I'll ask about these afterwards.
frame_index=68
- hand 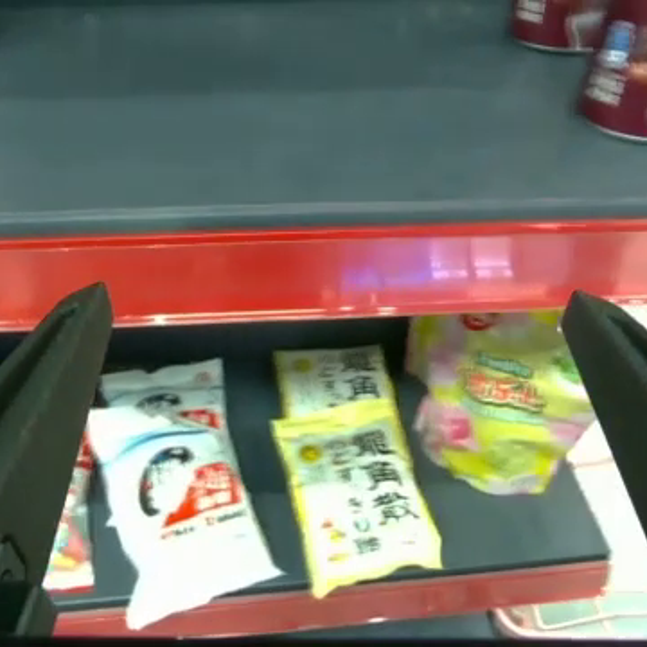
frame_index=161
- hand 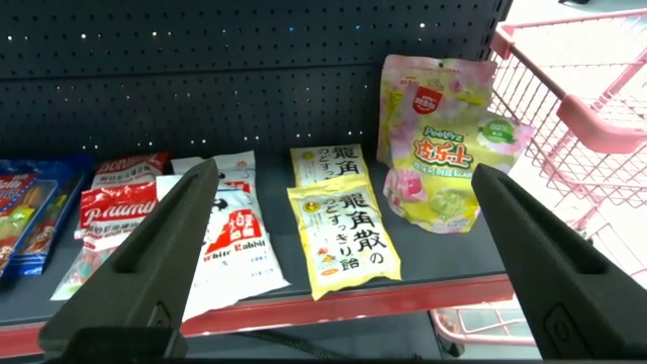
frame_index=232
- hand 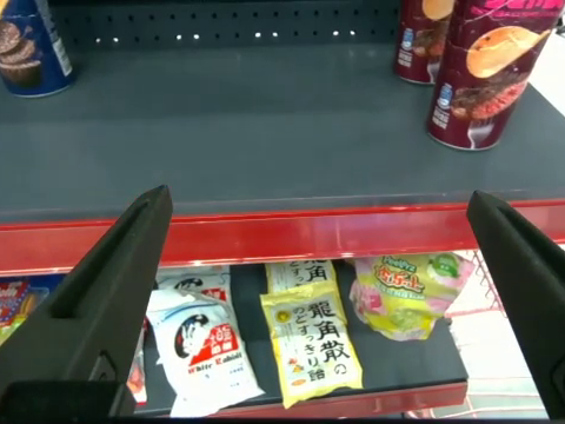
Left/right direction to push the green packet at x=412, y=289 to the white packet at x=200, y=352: left.
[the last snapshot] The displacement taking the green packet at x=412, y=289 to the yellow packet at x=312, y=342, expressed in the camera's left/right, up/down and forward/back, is 14.5 cm left, 9.2 cm down and 4.3 cm forward.
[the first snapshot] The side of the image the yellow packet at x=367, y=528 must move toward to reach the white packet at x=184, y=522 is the left.
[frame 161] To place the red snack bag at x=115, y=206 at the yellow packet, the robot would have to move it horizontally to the right in the image.
